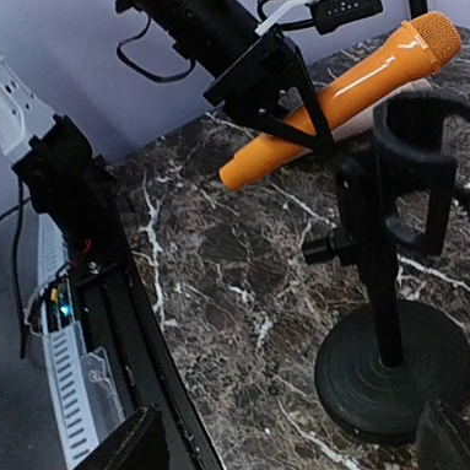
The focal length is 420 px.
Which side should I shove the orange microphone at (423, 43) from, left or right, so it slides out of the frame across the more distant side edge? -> right
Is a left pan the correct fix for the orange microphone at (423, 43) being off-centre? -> no
